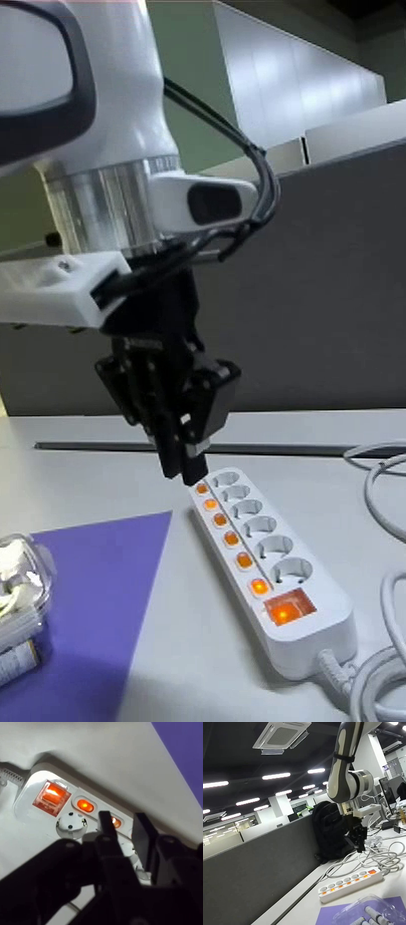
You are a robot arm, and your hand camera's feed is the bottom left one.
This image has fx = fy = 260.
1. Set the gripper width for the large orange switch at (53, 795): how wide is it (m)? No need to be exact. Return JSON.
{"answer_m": 0.03}
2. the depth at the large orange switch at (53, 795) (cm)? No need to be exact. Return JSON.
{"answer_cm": 29}
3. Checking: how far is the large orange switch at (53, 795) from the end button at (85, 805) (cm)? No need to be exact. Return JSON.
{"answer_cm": 4}
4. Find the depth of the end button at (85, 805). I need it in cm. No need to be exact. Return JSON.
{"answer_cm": 30}
